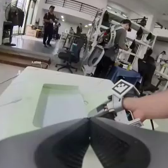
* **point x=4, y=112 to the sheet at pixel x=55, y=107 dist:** 7.6 in
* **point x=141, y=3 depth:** 86.7 in
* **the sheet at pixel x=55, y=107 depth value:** 15.2 in
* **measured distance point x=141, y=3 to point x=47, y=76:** 147.8 in
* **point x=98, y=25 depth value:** 80.7 in
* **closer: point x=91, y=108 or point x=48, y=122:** point x=48, y=122
